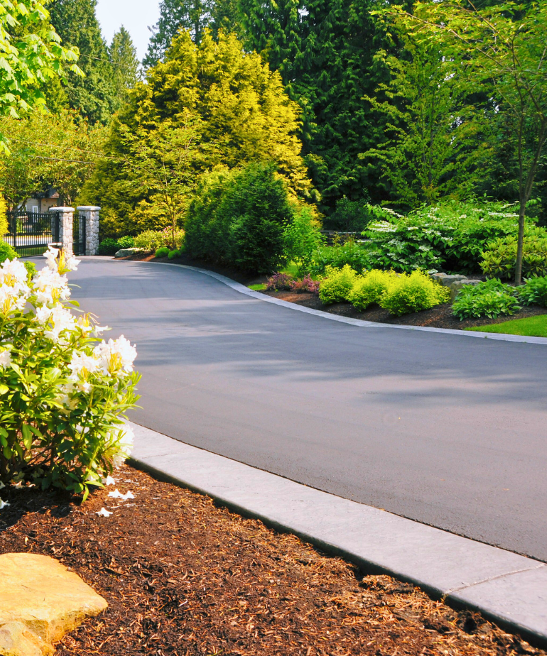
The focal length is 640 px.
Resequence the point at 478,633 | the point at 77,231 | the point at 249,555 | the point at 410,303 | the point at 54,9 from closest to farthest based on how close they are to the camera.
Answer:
the point at 478,633, the point at 249,555, the point at 410,303, the point at 77,231, the point at 54,9

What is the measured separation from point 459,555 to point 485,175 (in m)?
29.4

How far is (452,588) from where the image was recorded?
2717 millimetres

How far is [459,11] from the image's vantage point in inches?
523

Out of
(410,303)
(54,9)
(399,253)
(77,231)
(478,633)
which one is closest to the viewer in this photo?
(478,633)

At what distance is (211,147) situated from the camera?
116ft

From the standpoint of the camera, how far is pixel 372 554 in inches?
120

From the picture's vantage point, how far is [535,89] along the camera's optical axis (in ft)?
44.2

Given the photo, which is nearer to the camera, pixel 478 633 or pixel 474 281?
pixel 478 633

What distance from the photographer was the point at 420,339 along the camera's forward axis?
10.5m

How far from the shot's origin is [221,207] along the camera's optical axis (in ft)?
79.5

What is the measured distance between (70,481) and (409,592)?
6.78 feet

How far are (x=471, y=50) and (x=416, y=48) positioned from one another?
16.9m

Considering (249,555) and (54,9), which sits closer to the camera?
(249,555)

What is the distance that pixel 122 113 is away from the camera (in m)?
38.1

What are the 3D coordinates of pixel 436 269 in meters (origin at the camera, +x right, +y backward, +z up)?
(3.80, -14.84, 1.36)

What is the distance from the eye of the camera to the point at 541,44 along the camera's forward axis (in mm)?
12562

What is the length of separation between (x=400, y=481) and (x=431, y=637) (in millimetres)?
1988

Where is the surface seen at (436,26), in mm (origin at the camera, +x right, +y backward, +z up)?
(3395, -13273, 6270)

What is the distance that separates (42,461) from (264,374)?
429cm

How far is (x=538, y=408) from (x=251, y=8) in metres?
38.9

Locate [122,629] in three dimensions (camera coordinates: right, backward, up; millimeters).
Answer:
(-613, -2580, -1222)

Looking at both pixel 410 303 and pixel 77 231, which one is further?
pixel 77 231
